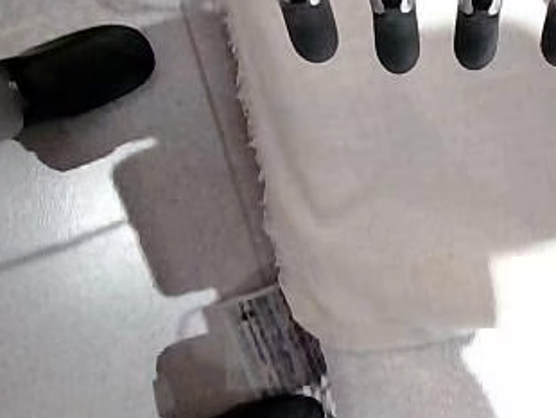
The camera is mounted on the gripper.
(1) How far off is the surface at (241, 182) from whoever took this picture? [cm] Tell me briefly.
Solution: In this image, the depth of the surface at (241, 182) is roughly 66.1 cm.
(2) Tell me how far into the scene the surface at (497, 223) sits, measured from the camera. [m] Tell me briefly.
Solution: Measured from the camera, the surface at (497, 223) is 0.359 m away.
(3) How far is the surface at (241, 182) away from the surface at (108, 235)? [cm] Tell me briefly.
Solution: The real-world distance between the surface at (241, 182) and the surface at (108, 235) is approximately 15.3 cm.
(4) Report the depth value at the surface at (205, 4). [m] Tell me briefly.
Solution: In camera coordinates, the surface at (205, 4) has a depth of 0.648 m.
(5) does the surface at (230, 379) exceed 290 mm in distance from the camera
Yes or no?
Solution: yes
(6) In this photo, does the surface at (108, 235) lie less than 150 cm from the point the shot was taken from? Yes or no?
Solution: yes
